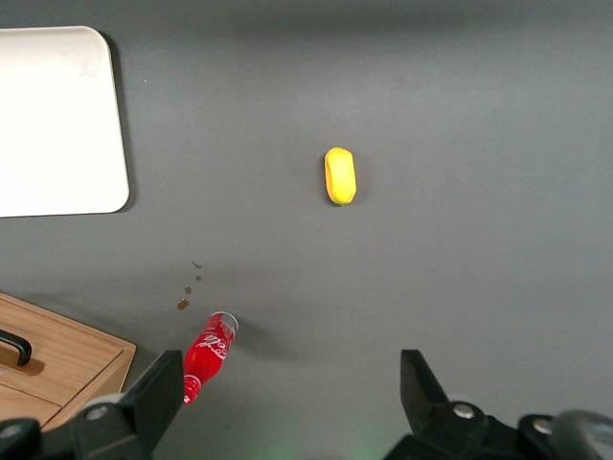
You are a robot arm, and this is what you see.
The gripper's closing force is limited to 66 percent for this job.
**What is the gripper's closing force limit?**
66 percent

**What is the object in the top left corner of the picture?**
A white tray with rounded corners

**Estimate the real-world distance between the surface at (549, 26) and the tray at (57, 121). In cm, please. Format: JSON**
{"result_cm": 74.1}

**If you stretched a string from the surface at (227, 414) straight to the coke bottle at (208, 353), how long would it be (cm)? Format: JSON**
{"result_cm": 22.4}

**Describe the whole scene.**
A grey surface holds a white tray, a small yellow object, a red bottle with white lettering, and part of a wooden box with a drawer. A few brown spots mark the surface near the bottle. Two black gripper fingers reach in from the bottom edge.

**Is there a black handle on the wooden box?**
Yes, the wooden box has a black handle.

